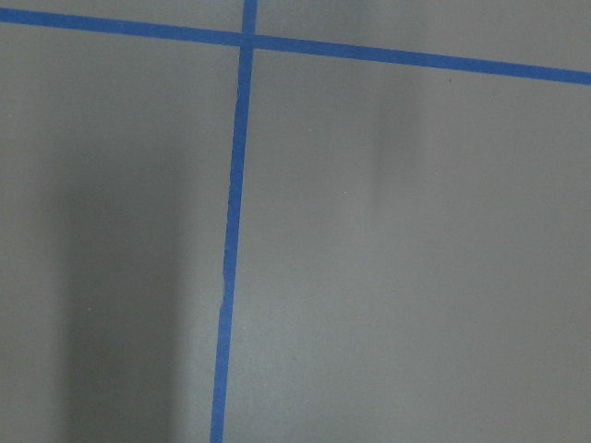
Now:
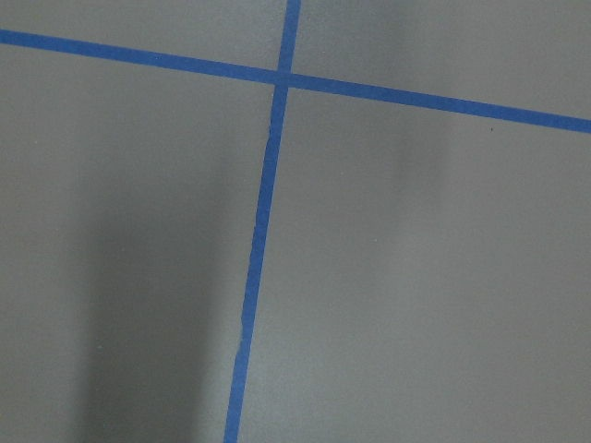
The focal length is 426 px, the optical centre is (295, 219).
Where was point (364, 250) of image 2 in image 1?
[335, 202]
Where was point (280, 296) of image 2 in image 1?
[258, 250]
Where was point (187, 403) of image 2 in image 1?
[178, 355]
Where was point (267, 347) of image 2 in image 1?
[249, 299]
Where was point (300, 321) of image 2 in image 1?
[279, 273]
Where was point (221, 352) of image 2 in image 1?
[205, 305]
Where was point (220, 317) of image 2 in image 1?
[202, 273]
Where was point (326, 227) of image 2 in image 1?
[298, 182]
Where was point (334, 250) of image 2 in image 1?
[307, 204]
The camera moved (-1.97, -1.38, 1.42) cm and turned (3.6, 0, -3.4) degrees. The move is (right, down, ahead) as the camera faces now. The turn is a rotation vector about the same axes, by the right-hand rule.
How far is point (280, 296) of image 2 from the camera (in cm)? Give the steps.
In image 1: (258, 250)
Lens distortion: small
Corrected for the turn = (258, 250) rotated by (-3.6, 0, 3.4) degrees = (255, 275)
Parallax in x = 255 - 280 = -25 px
Pixels from centre = 255 - 295 = -40 px
Depth = (focal length * move right - pixels from centre * move ahead) / parallax = (426 * (-1.97) - (-40) * 1.42) / (-25) = (-839.22 - (-56.8)) / (-25) = -782.42 / (-25) = 31.3 cm
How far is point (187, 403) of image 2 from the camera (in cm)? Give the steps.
In image 1: (178, 355)
Lens distortion: small
Corrected for the turn = (178, 355) rotated by (-3.6, 0, 3.4) degrees = (167, 378)
Parallax in y = 378 - 403 = -25 px
Pixels from centre = 378 - 219 = 159 px
Depth = (focal length * move down - pixels from centre * move ahead) / parallax = (426 * (-1.38) - 159 * 1.42) / (-25) = (-587.88 - 225.78) / (-25) = -813.66 / (-25) = 32.5 cm
